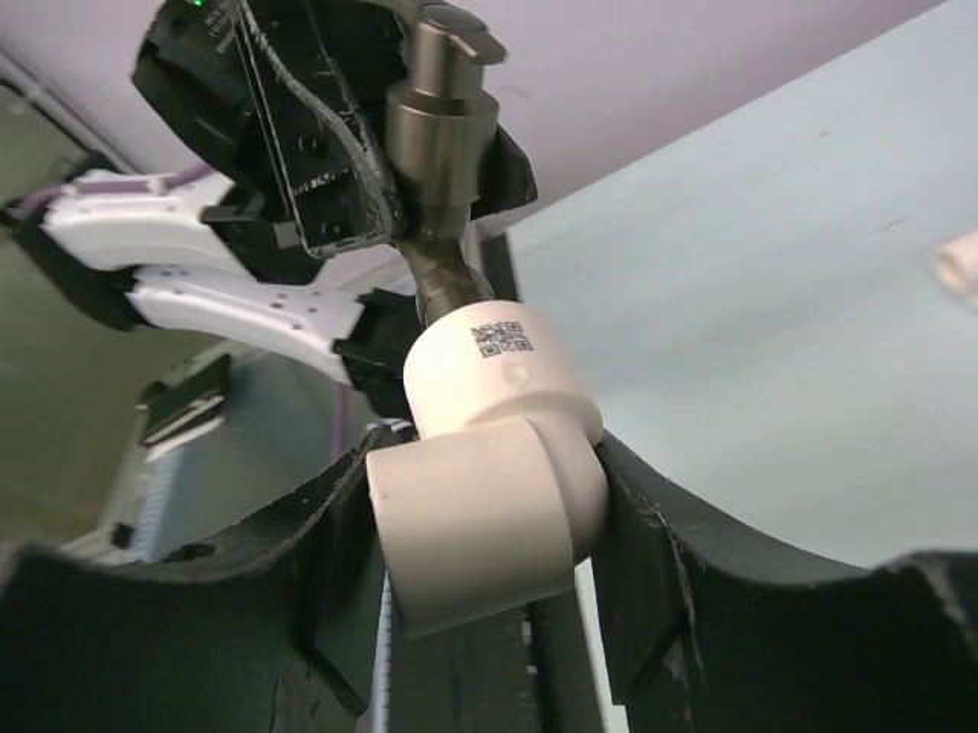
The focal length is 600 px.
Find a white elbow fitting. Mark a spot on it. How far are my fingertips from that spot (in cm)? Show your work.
Where the fingertips would meet: at (490, 437), depth ~ 14.9 cm
White elbow fitting: at (491, 507), depth ~ 10.2 cm
Forward = object depth - fingertip depth = 10.2 - 14.9 = -4.7 cm
Right of the fingertips ~ 0.0 cm
Down from the fingertips ~ 0.7 cm
Straight-line distance = sqrt(forward**2 + right**2 + down**2) = sqrt((-4.7)**2 + 0.0**2 + 0.7**2) = 4.8 cm
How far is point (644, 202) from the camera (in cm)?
61.5
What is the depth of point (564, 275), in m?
0.611
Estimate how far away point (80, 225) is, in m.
0.416
